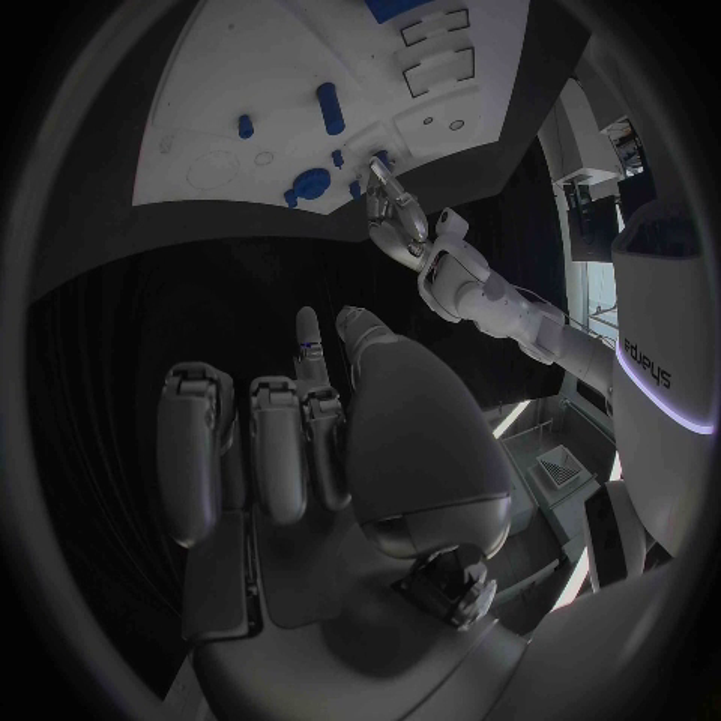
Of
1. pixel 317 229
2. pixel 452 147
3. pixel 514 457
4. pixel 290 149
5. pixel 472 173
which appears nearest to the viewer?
pixel 290 149

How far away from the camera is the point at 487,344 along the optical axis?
1.10 metres

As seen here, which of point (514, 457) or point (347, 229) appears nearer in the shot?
point (347, 229)

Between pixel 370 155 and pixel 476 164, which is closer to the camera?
pixel 370 155

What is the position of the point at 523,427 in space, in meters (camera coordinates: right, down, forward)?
(2.482, 0.801, 2.313)

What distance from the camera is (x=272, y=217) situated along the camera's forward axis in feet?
1.14

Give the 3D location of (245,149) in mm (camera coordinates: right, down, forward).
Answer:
(-122, -187, 157)

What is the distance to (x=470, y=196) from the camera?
521 millimetres

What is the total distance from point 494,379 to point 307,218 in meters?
1.35

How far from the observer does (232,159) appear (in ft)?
0.53

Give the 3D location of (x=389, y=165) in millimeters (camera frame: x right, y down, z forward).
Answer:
(58, -262, 279)

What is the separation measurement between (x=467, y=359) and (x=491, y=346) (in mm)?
178

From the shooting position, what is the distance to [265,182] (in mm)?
231

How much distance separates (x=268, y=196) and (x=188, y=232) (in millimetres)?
146

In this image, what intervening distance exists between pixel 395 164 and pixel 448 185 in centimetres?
24.5

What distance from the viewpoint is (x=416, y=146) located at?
238mm

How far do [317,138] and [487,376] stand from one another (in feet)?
4.52

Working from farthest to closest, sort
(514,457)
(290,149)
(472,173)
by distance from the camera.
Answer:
(514,457) > (472,173) > (290,149)

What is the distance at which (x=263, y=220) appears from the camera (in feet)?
1.12

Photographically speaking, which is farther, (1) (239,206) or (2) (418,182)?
(2) (418,182)

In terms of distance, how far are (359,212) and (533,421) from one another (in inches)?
132.43

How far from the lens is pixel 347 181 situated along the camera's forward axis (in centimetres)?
31.4

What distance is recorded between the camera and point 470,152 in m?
0.27
